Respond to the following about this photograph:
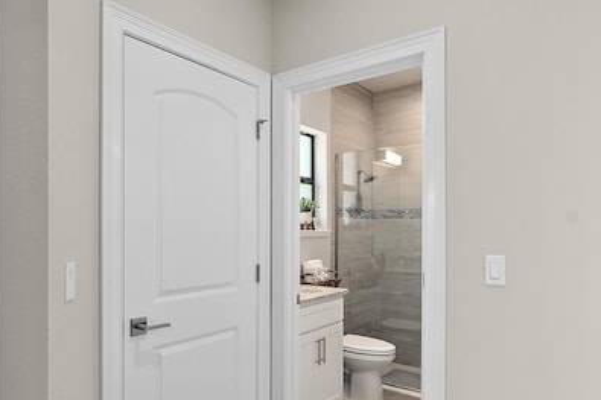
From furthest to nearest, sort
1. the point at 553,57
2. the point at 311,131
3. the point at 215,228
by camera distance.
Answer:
the point at 311,131, the point at 215,228, the point at 553,57

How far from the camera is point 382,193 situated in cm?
425

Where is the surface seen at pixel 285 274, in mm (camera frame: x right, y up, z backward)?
(-81, -389, -2248)

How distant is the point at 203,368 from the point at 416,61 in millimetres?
1633

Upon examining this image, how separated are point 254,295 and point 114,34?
4.23 feet

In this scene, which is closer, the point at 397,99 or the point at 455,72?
the point at 455,72

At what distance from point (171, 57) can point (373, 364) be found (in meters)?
2.41

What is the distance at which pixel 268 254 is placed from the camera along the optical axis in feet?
7.45

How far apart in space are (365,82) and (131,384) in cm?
348

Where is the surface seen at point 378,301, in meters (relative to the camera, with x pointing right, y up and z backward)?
(0.75, -1.00, -4.25)

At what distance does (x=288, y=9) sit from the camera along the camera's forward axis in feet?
7.80

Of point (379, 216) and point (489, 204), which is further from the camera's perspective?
point (379, 216)

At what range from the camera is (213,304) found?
196 centimetres

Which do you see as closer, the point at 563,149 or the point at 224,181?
the point at 563,149

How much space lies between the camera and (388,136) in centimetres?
448

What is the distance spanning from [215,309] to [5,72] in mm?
1465

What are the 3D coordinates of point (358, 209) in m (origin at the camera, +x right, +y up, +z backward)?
(0.54, -0.10, -4.19)

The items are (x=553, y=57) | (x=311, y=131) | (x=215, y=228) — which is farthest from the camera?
(x=311, y=131)

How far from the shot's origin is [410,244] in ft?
13.5

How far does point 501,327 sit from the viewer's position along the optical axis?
5.44 ft

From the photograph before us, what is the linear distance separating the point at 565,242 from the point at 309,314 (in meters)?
1.45

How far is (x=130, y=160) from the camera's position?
1659 millimetres

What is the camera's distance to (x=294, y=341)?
2257 millimetres
